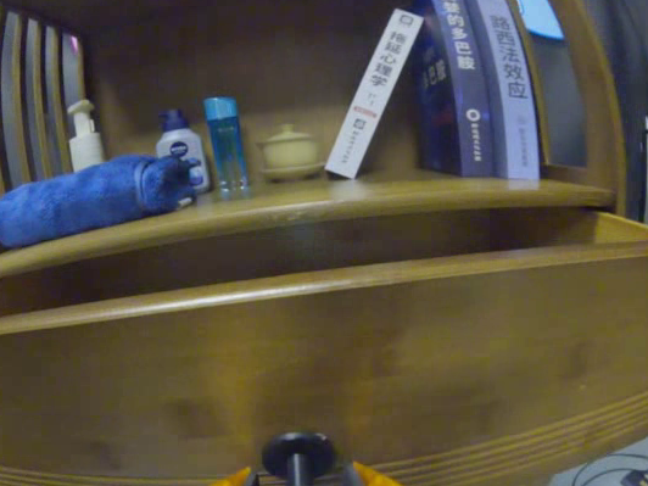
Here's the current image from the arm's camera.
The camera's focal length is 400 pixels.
depth of the white pump bottle at pixel (83, 139)
(Unit: centimetres)
43.7
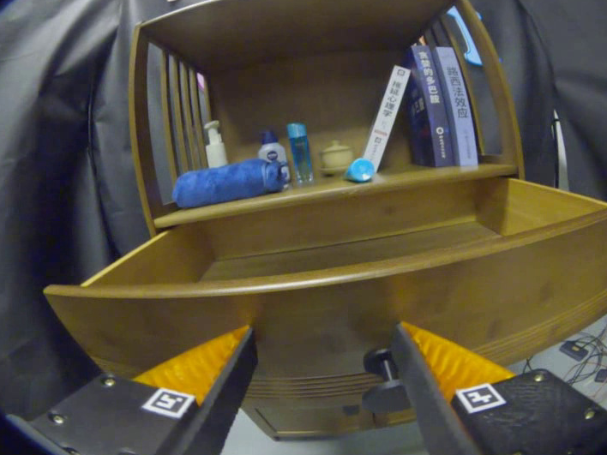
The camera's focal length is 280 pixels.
depth of the rolled blue towel at pixel (229, 182)
(Unit: centimetres)
39.7
